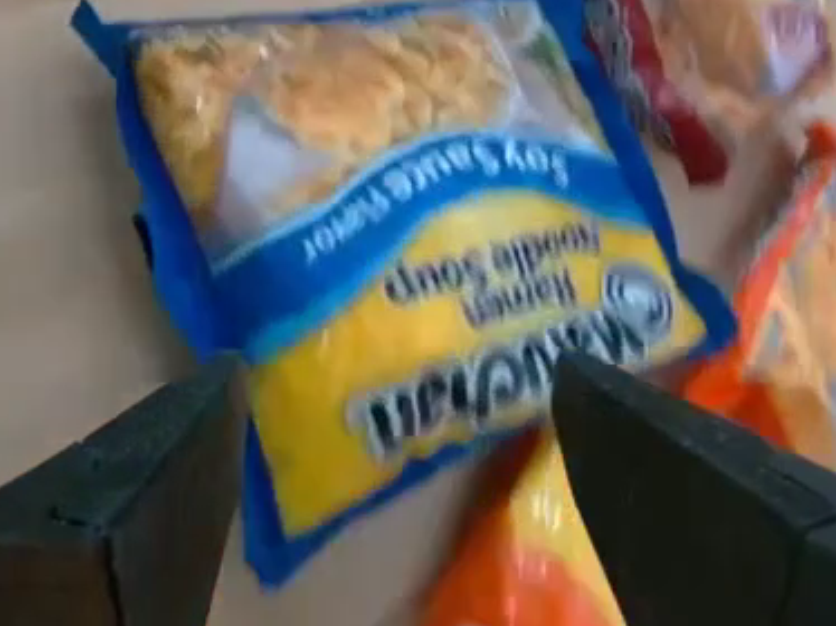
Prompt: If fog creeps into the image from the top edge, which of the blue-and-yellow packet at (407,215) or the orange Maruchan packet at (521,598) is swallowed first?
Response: the blue-and-yellow packet

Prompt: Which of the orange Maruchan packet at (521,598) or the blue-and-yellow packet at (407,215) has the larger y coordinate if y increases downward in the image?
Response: the orange Maruchan packet

